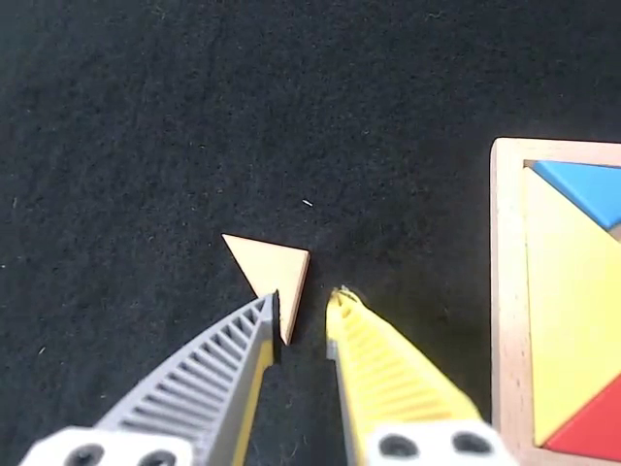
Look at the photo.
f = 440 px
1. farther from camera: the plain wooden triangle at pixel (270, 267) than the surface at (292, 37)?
No
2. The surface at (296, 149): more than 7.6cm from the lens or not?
Yes
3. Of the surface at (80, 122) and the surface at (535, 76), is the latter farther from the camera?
No
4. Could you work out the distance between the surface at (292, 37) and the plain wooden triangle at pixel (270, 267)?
11.6cm
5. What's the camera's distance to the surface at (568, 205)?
15.8cm
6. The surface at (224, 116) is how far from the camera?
20.0cm
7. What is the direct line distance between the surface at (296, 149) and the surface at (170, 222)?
6.1cm
